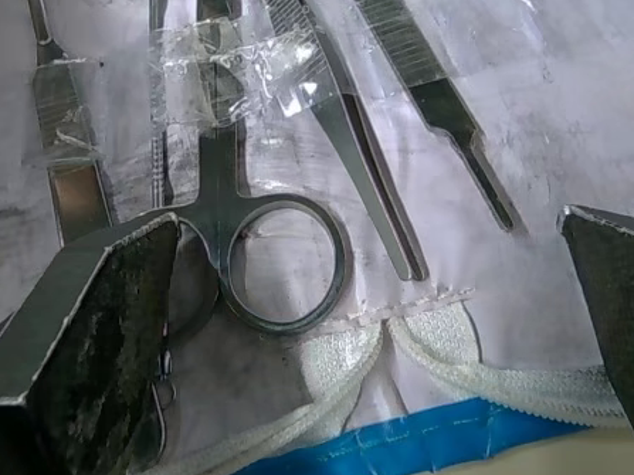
lens-to-spot at column 454, row 47 distance ... 117 millimetres.
viewer distance to the spot at column 275, row 370 ... 91 millimetres.
distance camera to the spot at column 572, row 73 ... 111 millimetres.
point-to-point distance the spot at column 572, row 73–the spot at column 380, row 24 ... 42 millimetres.
the spot at column 267, row 9 depth value ... 126 millimetres.
